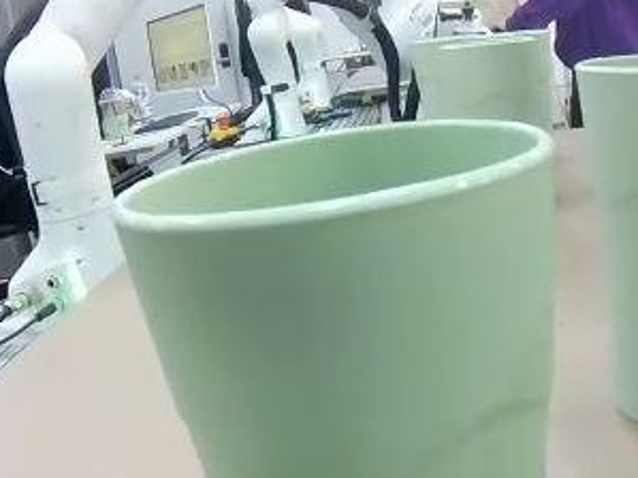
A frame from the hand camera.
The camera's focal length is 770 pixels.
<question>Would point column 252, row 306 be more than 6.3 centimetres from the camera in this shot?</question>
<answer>Yes.</answer>
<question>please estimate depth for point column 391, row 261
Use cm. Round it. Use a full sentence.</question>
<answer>Seen from the camera, point column 391, row 261 lies at a depth of 12 centimetres.</answer>
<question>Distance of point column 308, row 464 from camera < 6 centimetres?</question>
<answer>No.</answer>
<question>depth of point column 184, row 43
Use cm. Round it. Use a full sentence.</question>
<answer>Looking through the camera, point column 184, row 43 is about 348 centimetres away.</answer>
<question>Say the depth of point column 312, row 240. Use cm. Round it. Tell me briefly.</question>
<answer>The scene depth at point column 312, row 240 is 11 centimetres.</answer>
